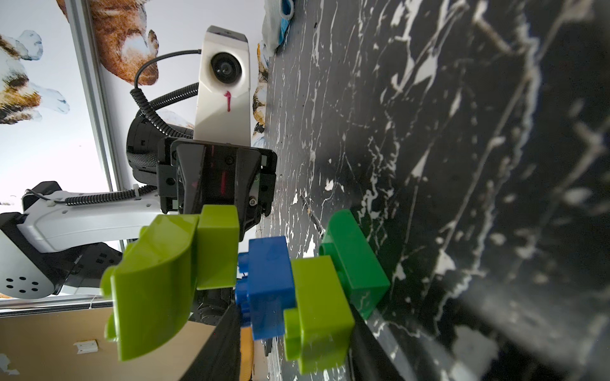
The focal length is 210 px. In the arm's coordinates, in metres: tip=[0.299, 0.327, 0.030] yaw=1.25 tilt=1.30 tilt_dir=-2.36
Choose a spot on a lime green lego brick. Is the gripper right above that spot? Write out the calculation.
Lime green lego brick: at (318, 323)
Going straight down, the gripper lands at: (354, 305)
Offset right in the image ≈ 0.029 m (measured in the arm's xy plane; from this camera angle, the point appears left of the landing spot)
Offset up in the image ≈ 0.014 m (measured in the arm's xy plane; from this camera angle, the point appears below the landing spot)
Image right, in the arm's axes = (cos(yaw), sin(yaw)) = (cos(1.25), sin(1.25)) = (0.315, 0.949)
Image up, in the arm's axes = (-sin(yaw), cos(yaw)) = (-0.949, 0.315)
Move = offset right × image right + offset up × image up = 0.029 × (0.315, 0.949) + 0.014 × (-0.949, 0.315) = (-0.004, 0.032) m
New position = tip + move = (0.299, 0.327) + (-0.004, 0.032) = (0.295, 0.359) m
Distance to move = √((-0.004)² + 0.032²) = 0.032 m
Lined up (within 0.02 m)? 0.032 ≥ 0.02, so no
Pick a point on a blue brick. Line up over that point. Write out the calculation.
Blue brick: at (263, 290)
Going straight down, the gripper lands at: (354, 305)
Offset right in the image ≈ 0.017 m (measured in the arm's xy plane; from this camera angle, the point appears left of the landing spot)
Offset up in the image ≈ 0.021 m
Image right, in the arm's axes = (cos(yaw), sin(yaw)) = (cos(1.25), sin(1.25)) = (0.315, 0.949)
Image up, in the arm's axes = (-sin(yaw), cos(yaw)) = (-0.949, 0.315)
Move = offset right × image right + offset up × image up = 0.017 × (0.315, 0.949) + 0.021 × (-0.949, 0.315) = (-0.015, 0.023) m
New position = tip + move = (0.299, 0.327) + (-0.015, 0.023) = (0.284, 0.350) m
Distance to move = √((-0.015)² + 0.023²) = 0.027 m
Lined up before moving (within 0.02 m)? 0.027 ≥ 0.02, so no
